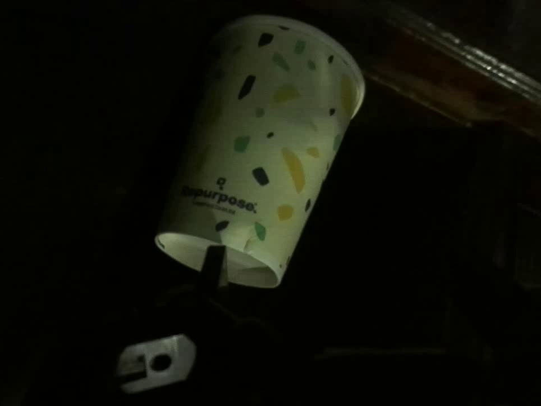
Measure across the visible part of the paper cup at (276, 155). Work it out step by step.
Physical size ≈ 6.3 cm
Edge pixels: (194, 126), (326, 173)
Size in the image = √((326 − 194)² + (173 − 126)²) = 140 px
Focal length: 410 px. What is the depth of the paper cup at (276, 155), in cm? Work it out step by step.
Distance from the camera = focal length × physical size / size in the image = 410 × 6.3 / 140 = 18.4 cm
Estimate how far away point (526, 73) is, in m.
0.19
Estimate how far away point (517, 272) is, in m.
0.18
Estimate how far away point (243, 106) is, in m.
0.17
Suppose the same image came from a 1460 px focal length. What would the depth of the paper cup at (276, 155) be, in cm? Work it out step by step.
Distance from the camera = focal length × physical size / size in the image = 1460 × 6.3 / 140 = 65.7 cm
